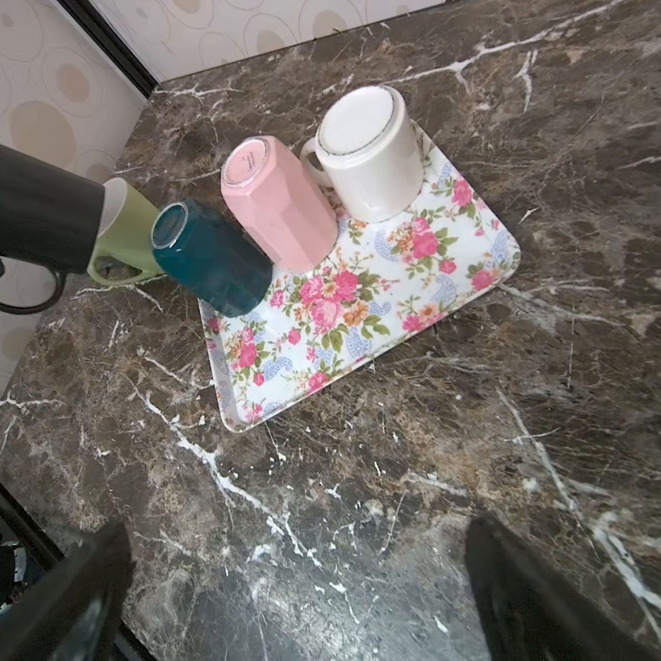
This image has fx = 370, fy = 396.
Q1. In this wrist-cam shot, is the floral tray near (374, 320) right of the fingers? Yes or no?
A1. yes

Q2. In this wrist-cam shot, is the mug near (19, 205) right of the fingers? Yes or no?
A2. no

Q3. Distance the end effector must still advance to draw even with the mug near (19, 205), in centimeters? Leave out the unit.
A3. 23.4

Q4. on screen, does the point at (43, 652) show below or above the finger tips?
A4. below

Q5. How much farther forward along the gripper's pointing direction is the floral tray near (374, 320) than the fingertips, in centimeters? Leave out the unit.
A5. 23.9

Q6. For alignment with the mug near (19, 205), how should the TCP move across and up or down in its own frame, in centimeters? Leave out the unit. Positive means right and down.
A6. (-21.4, -3.8)

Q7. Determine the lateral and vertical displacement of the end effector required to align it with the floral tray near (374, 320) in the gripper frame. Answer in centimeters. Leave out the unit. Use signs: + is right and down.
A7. (6.9, 5.9)

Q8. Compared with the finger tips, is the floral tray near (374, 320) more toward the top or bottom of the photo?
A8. top

